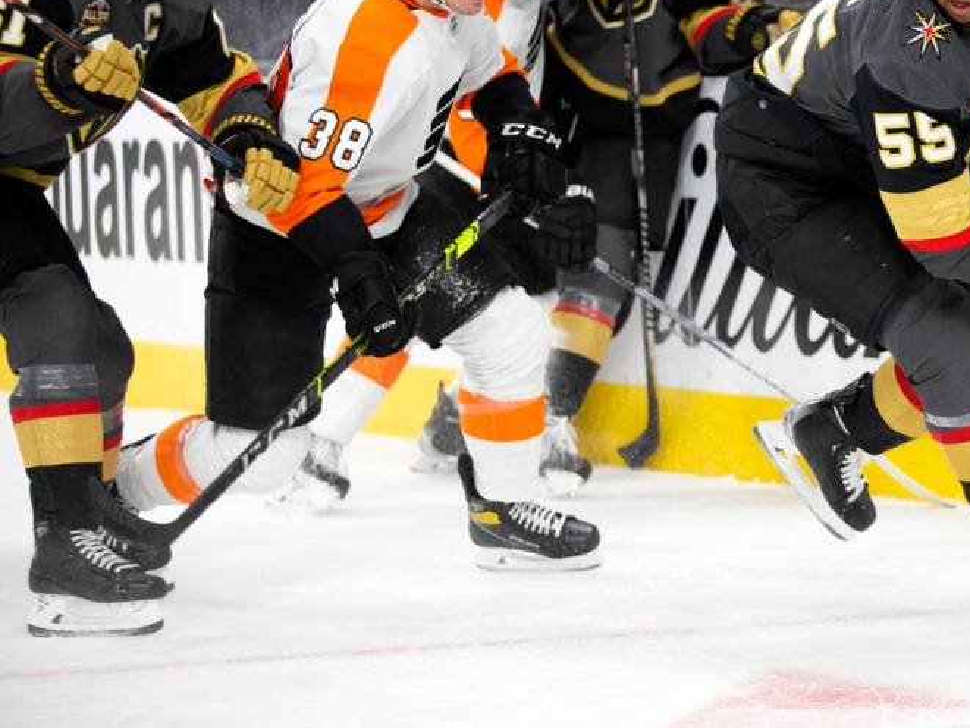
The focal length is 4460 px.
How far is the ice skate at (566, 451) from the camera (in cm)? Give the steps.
Opposite edges: (568, 418), (561, 496)
Actual size: about 17.5 cm
Size in the image = sqrt((568 - 561)^2 + (496 - 418)^2) = 78 px
Distance = focal length * actual size / size in the image = 4460 * 17.5 / 78 = 1000.6 cm
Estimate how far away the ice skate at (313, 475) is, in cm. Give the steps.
Opposite edges: (333, 441), (285, 512)
Actual size: about 18.3 cm
Size in the image = sqrt((333 - 285)^2 + (512 - 441)^2) = 86 px
Distance = focal length * actual size / size in the image = 4460 * 18.3 / 86 = 949.0 cm
